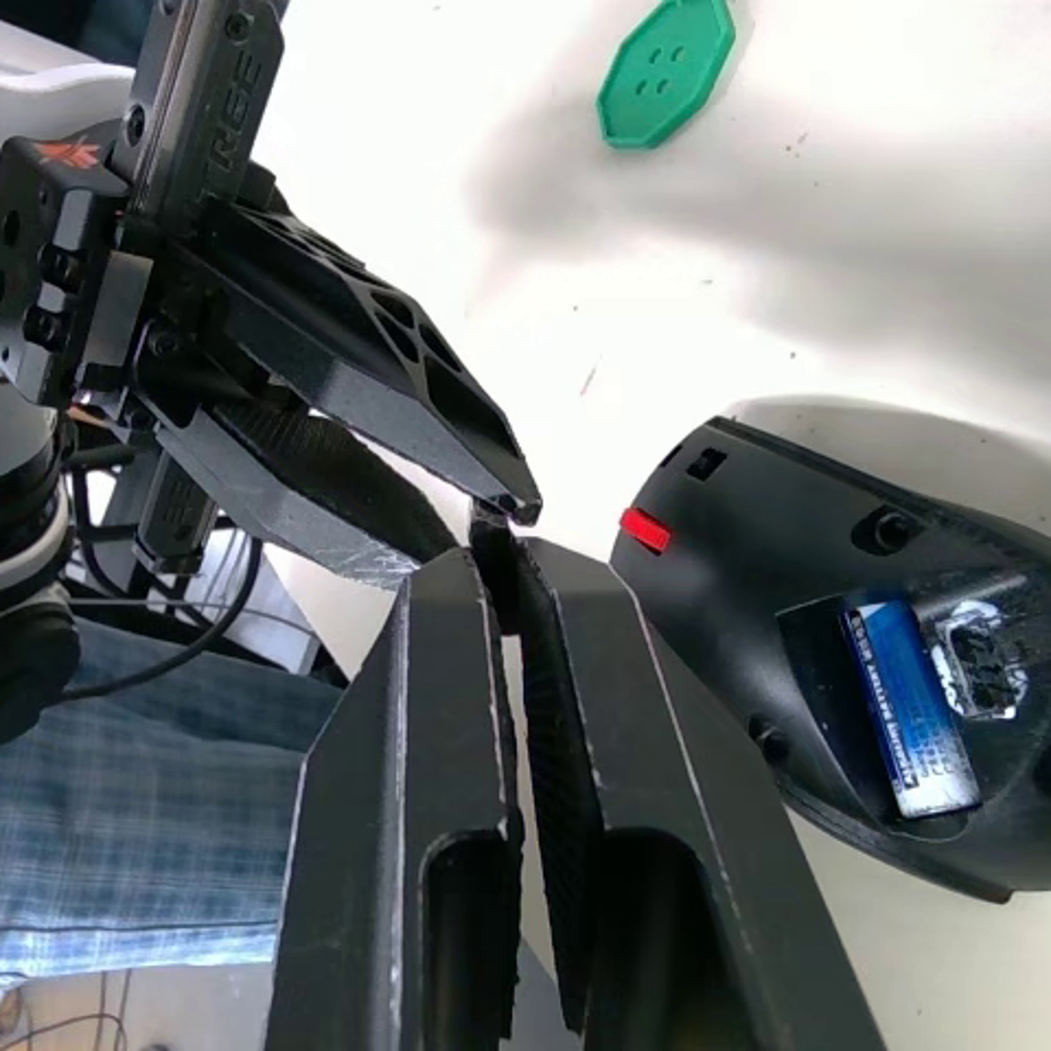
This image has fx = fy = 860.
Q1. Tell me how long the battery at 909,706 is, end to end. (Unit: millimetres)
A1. 34 millimetres

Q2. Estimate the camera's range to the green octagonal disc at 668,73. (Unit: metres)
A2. 0.24 metres

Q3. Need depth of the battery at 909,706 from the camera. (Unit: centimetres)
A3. 14 centimetres

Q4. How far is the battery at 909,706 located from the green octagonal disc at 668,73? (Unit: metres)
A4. 0.19 metres

